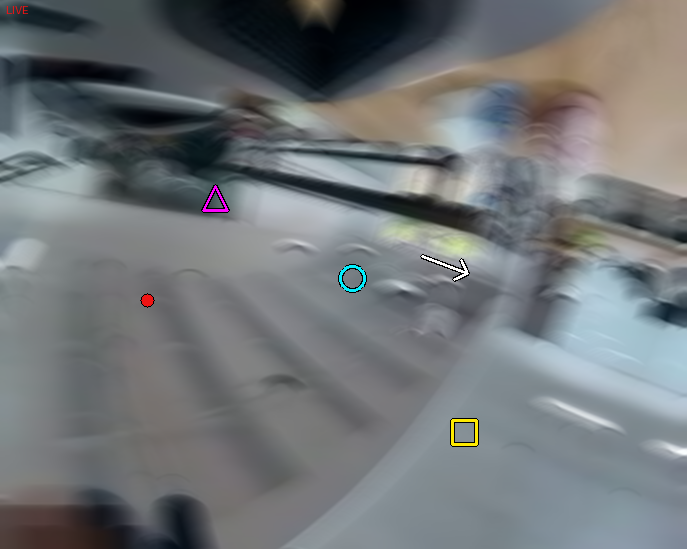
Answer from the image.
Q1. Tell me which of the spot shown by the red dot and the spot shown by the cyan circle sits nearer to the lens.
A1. spot shown by the red dot

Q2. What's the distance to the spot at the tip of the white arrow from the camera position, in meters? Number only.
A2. 7.06

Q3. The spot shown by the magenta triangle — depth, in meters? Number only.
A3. 5.65

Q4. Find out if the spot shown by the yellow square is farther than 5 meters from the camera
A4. nope

